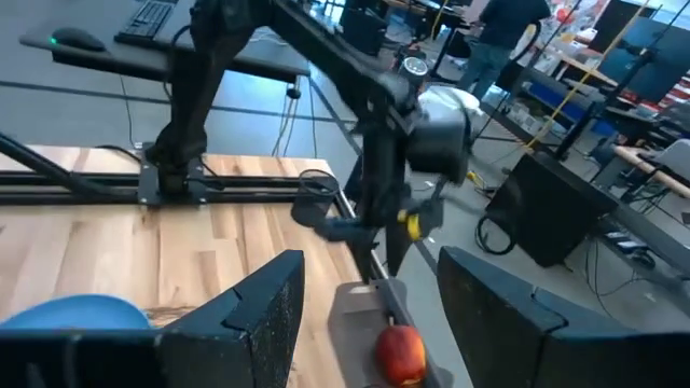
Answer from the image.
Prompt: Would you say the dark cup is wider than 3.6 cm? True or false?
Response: True

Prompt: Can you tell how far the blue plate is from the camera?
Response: Approx. 47.3 cm

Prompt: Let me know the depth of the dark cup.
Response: Approx. 78.1 cm

